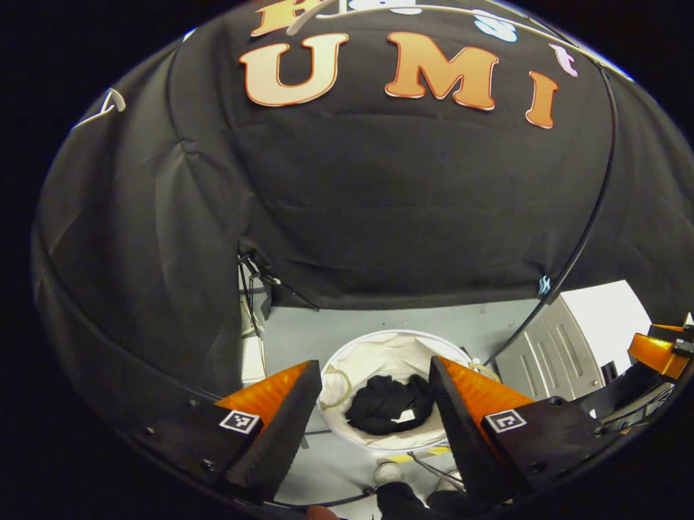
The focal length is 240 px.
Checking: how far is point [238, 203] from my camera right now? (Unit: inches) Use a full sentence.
From the viewpoint of this photo, point [238, 203] is 33.0 in away.
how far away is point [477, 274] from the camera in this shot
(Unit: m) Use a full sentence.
In this image, the depth of point [477, 274] is roughly 1.027 m.
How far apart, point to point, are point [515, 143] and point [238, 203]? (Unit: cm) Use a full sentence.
The distance from point [515, 143] to point [238, 203] is 105.5 cm.
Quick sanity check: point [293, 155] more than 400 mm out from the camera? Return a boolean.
True
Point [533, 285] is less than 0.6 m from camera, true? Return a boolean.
False
